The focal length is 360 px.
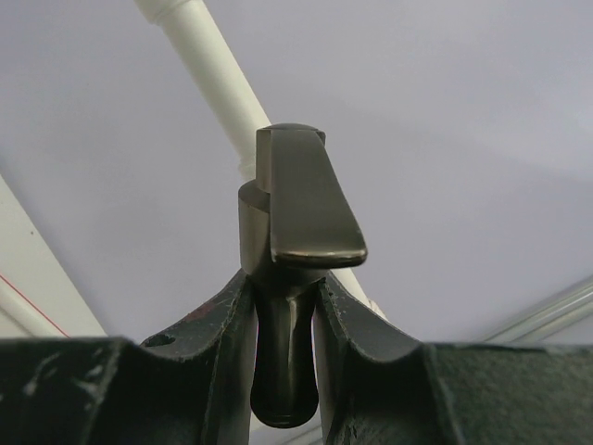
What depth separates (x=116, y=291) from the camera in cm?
58.2

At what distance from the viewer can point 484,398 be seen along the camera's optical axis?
0.032 meters

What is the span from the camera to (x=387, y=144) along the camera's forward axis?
535 millimetres

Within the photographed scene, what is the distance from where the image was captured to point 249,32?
0.523m

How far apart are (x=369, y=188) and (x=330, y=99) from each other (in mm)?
143

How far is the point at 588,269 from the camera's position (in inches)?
21.56

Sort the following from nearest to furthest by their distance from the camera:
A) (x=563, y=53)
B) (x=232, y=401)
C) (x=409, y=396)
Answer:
(x=409, y=396) < (x=232, y=401) < (x=563, y=53)

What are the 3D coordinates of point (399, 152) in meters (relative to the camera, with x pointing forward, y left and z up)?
(0.535, -0.153, 0.108)

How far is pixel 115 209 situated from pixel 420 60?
51.0cm

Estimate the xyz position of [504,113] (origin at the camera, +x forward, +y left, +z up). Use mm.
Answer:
(521, -302, 162)

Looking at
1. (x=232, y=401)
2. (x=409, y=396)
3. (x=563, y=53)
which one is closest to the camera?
(x=409, y=396)

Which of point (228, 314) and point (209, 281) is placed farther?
point (209, 281)

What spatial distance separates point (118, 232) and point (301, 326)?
0.541 meters

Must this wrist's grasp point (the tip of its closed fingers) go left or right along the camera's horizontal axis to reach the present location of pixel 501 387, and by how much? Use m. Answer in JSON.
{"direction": "right", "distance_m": 0.022}

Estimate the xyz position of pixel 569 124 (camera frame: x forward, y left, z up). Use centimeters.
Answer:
(51.9, -39.5, 14.6)

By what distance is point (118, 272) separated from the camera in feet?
1.897

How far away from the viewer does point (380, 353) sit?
64mm

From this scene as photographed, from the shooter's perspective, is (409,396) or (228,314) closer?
(409,396)

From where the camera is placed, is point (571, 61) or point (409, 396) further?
point (571, 61)

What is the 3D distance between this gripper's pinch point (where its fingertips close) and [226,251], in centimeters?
43.6

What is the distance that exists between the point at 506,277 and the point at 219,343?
58.9cm

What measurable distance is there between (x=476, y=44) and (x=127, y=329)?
0.685 meters

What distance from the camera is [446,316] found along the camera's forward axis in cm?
56.4

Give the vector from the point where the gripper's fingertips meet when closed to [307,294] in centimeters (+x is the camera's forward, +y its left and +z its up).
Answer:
(-3.6, -0.7, -0.1)

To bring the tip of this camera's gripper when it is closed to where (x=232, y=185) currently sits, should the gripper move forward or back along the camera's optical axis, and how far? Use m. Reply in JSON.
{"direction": "forward", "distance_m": 0.407}

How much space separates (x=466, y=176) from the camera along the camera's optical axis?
535mm

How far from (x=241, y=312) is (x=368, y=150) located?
0.477 metres
